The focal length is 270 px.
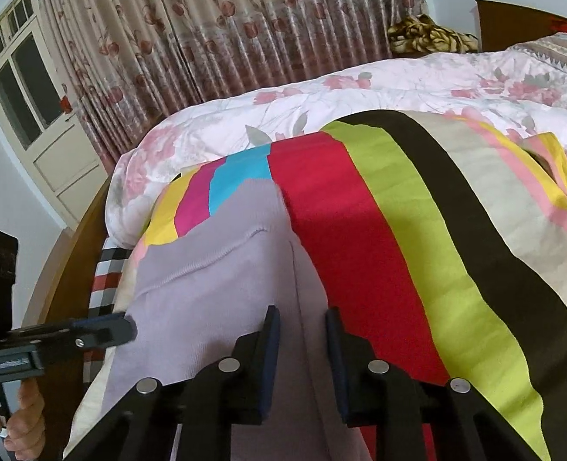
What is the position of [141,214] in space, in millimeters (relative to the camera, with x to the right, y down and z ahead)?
(-303, -38, 520)

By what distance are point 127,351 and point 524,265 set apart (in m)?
0.271

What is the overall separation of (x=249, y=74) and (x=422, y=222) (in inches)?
63.14

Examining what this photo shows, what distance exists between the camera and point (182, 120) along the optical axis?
0.662 m

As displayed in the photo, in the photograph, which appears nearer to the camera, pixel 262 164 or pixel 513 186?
pixel 513 186

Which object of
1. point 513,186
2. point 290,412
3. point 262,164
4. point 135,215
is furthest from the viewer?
point 135,215

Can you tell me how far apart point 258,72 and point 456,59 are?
110.4 cm

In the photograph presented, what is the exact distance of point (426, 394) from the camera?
0.064m

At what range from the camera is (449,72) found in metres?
0.693

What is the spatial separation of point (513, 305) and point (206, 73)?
1.704m

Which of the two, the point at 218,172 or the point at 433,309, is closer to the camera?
the point at 433,309

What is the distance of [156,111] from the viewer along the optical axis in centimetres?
142.2

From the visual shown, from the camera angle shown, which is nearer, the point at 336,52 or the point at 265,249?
the point at 265,249

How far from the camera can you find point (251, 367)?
0.255 ft

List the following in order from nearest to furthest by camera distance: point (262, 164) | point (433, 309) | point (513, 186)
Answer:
point (433, 309) < point (513, 186) < point (262, 164)

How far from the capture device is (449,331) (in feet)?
0.354

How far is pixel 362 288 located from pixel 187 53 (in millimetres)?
1667

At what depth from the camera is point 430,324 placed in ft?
0.377

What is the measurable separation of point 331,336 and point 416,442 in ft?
0.177

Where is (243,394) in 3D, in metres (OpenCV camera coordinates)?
(-0.012, 0.047, 0.067)

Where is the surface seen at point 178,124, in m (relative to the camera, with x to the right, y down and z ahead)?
(-0.275, -0.278, 0.627)

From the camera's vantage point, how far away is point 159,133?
0.650 meters

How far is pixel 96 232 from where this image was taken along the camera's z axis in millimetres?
564
